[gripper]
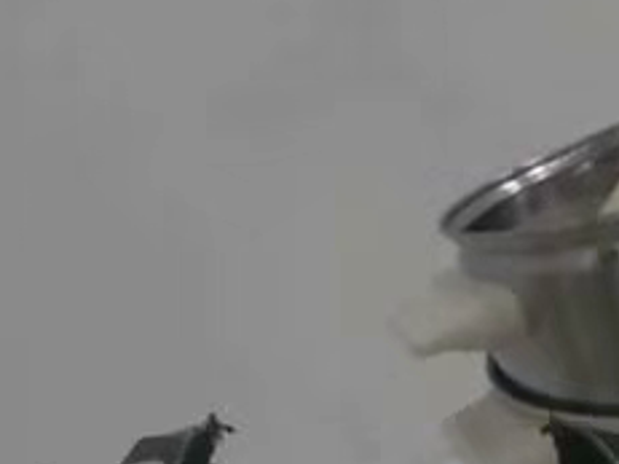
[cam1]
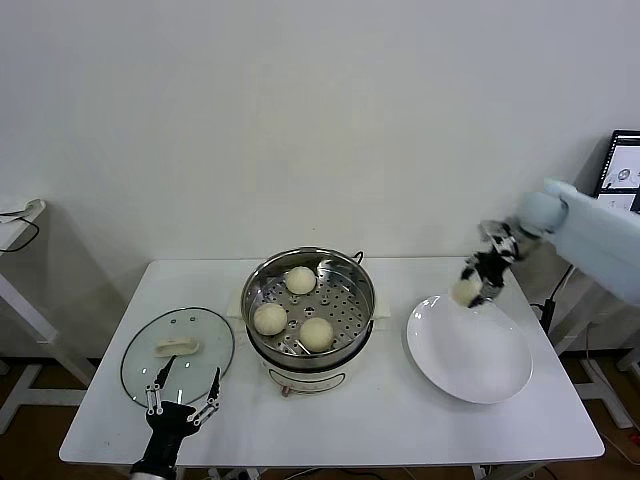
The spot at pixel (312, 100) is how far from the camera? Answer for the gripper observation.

The camera sees the spot at pixel (312, 100) at a depth of 0.635 meters.

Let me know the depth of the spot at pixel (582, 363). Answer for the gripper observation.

By my estimate, the spot at pixel (582, 363) is 0.308 meters from the camera.

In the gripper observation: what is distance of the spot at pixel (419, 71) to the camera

By my estimate, the spot at pixel (419, 71) is 0.641 meters from the camera.

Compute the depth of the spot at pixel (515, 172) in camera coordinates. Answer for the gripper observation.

Along the camera's viewing axis, the spot at pixel (515, 172) is 0.469 meters out.

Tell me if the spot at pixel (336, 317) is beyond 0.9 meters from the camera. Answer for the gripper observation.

Nope.

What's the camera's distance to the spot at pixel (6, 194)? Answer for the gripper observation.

The spot at pixel (6, 194) has a depth from the camera of 0.620 meters.

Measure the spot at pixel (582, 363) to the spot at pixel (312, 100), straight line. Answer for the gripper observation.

The spot at pixel (312, 100) lies at a distance from the spot at pixel (582, 363) of about 0.368 meters.

